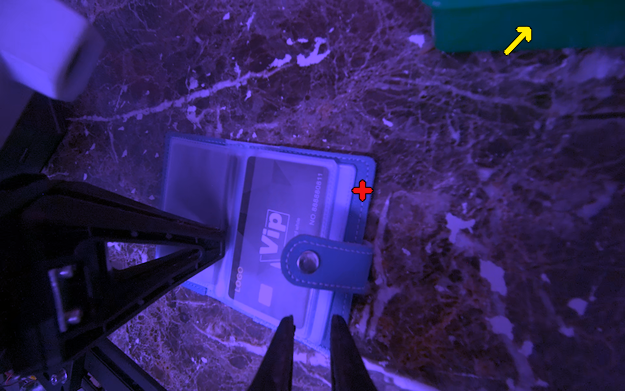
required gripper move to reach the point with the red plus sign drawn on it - right 2.8 centimeters, up 4.2 centimeters, forward 4.2 centimeters
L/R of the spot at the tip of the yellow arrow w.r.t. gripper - right
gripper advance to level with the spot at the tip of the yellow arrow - 3.6 centimeters
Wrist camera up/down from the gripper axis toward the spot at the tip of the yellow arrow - up
